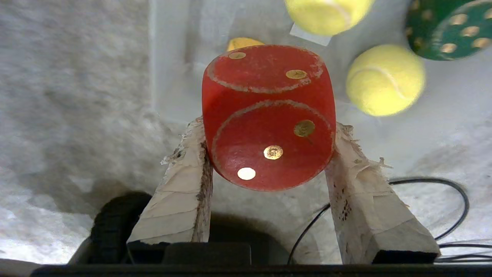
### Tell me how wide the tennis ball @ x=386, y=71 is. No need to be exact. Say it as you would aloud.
six centimetres

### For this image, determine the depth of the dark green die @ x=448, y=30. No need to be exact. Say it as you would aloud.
seventeen centimetres

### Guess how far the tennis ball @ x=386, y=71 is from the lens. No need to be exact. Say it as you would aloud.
twenty-one centimetres

